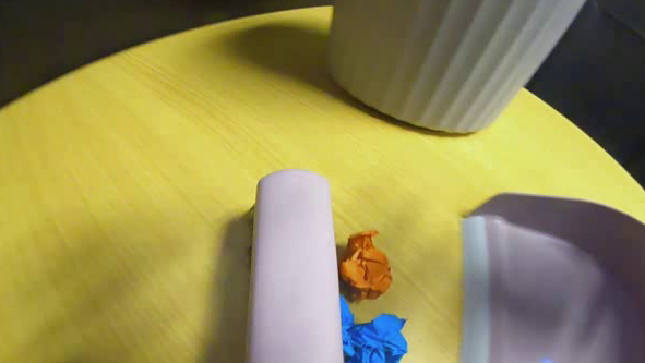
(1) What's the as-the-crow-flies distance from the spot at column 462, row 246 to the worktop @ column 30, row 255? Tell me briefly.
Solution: About 27 cm apart.
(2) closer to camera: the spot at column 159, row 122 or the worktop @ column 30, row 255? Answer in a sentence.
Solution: The worktop @ column 30, row 255 is nearer the lens.
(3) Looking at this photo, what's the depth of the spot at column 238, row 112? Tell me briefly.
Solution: 26 cm or so.
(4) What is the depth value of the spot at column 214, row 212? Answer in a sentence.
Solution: Its depth is about 19 cm.
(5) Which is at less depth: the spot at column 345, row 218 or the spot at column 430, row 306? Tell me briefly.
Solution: Should be the spot at column 430, row 306.
